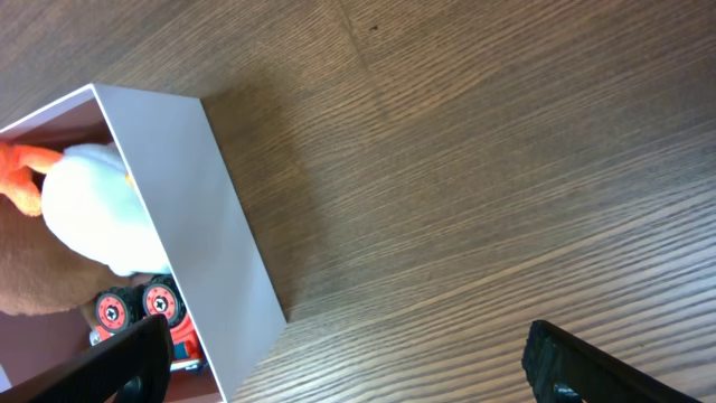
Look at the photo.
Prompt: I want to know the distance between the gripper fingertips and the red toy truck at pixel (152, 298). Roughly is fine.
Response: 19cm

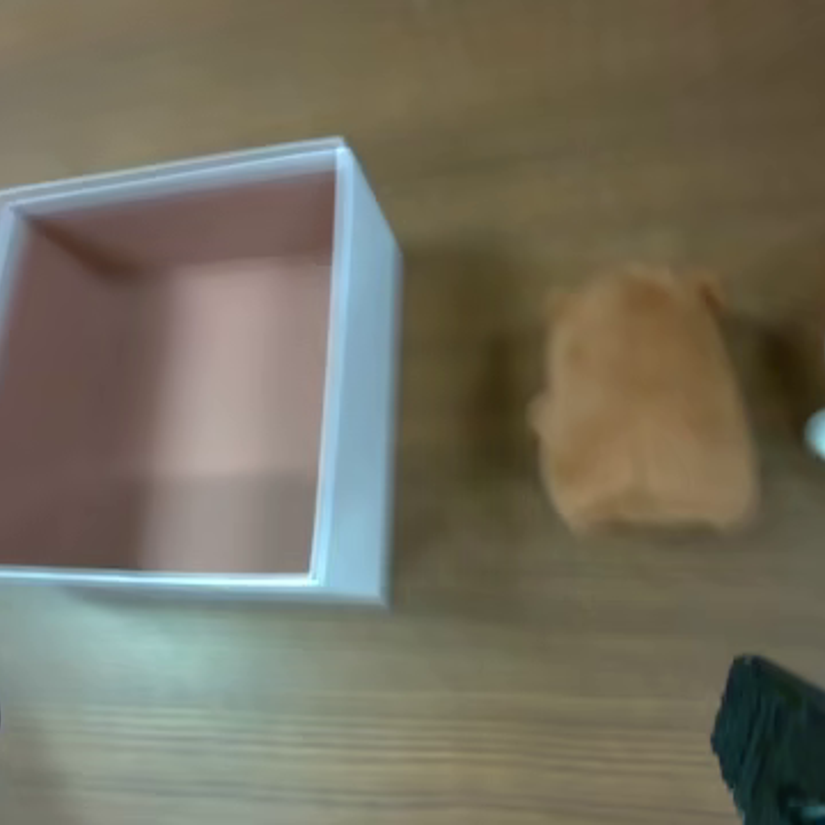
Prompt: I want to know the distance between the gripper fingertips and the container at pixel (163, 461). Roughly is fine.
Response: 33cm

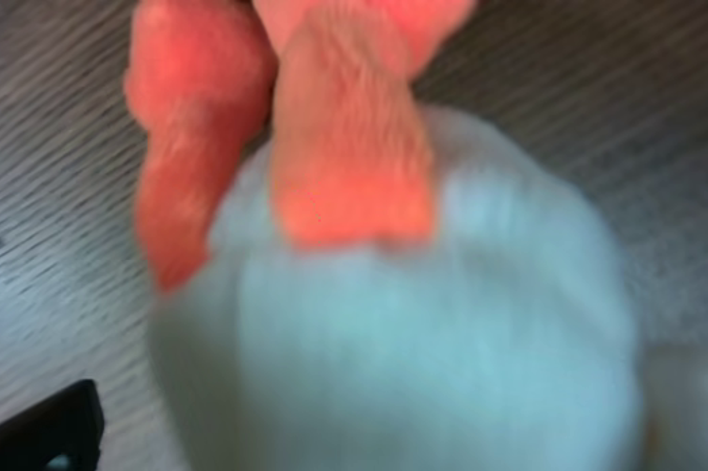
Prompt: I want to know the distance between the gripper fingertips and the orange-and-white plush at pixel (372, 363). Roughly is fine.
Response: 4cm

